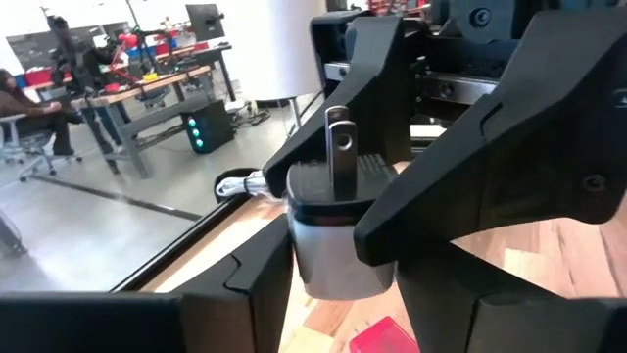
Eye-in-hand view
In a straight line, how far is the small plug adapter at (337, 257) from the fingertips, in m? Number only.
0.028

